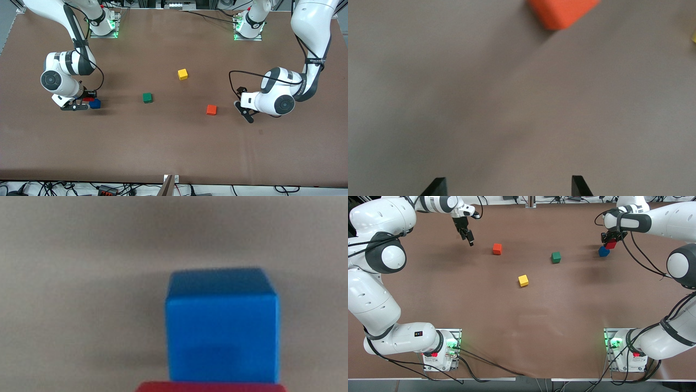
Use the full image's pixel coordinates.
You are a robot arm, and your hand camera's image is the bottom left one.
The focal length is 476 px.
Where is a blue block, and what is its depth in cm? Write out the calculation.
Location: (221, 326)
Opposite edges: (166, 326), (279, 326)
Size in the image = 279 - 166 = 113 px
Physical size ≈ 5.0 cm
Distance from the camera = focal length × physical size / size in the image = 476 × 5.0 / 113 = 21.1 cm
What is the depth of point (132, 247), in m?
0.242
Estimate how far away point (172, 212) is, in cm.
23.9
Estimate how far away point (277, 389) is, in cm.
16.8
